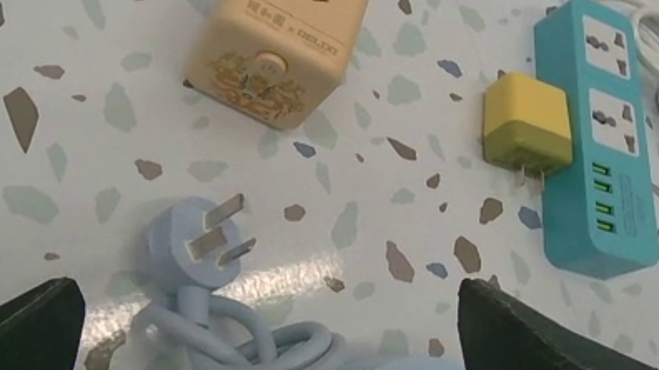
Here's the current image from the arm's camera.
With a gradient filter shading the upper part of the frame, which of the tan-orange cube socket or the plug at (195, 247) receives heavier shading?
the tan-orange cube socket
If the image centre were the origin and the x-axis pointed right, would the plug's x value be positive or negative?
negative
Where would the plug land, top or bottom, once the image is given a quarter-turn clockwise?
top
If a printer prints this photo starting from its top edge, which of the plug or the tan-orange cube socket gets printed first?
the tan-orange cube socket
